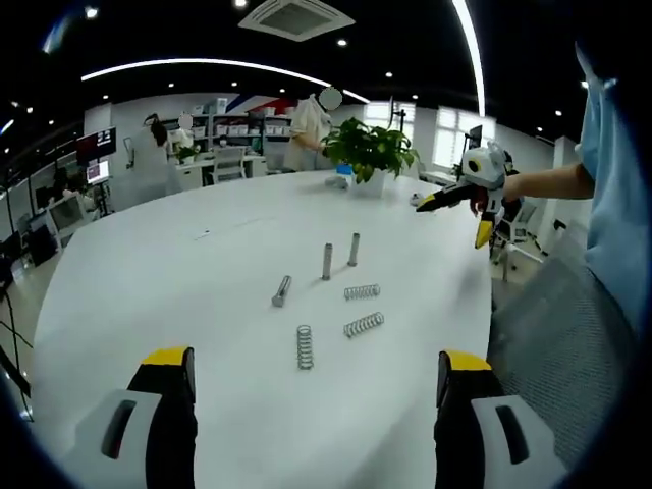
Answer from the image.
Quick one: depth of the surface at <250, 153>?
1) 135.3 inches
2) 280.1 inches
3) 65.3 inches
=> 1) 135.3 inches
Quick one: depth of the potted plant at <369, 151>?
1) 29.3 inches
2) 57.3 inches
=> 1) 29.3 inches
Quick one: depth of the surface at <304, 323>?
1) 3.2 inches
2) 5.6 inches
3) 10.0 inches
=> 3) 10.0 inches
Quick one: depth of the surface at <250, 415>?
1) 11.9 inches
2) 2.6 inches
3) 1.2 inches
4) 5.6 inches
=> 4) 5.6 inches
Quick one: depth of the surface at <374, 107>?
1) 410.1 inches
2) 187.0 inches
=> 2) 187.0 inches
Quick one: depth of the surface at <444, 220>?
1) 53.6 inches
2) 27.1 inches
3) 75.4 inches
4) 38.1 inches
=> 2) 27.1 inches
